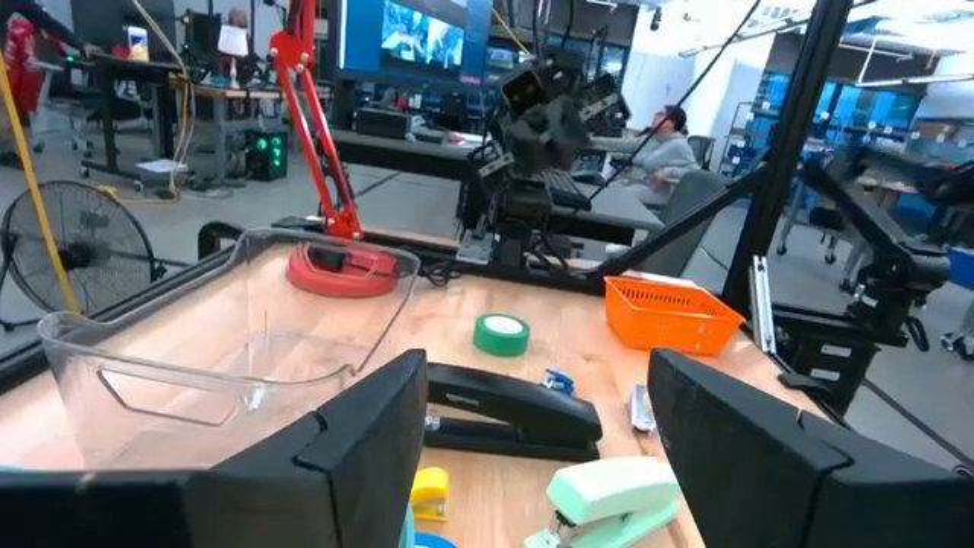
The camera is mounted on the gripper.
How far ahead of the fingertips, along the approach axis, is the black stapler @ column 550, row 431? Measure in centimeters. It's 22.5 centimeters.
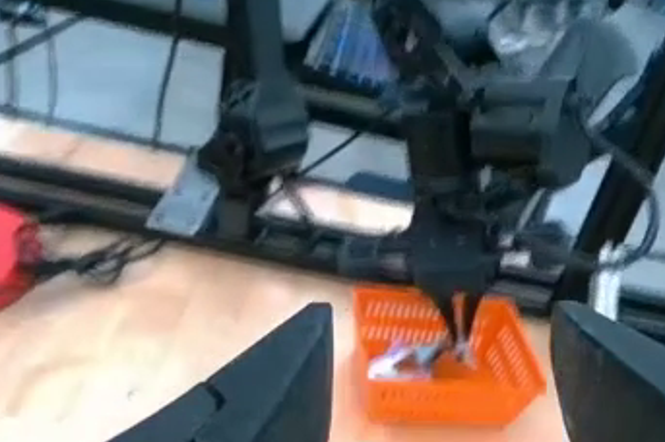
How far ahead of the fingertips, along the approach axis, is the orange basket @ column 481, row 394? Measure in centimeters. It's 32.0 centimeters.
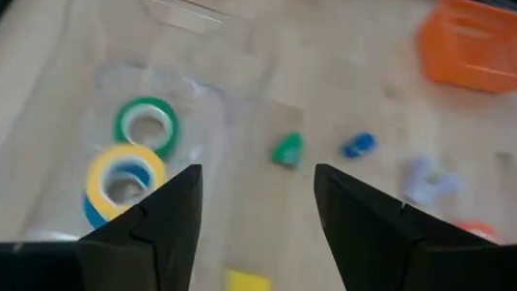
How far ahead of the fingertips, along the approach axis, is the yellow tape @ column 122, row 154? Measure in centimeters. It's 12.9 centimeters.
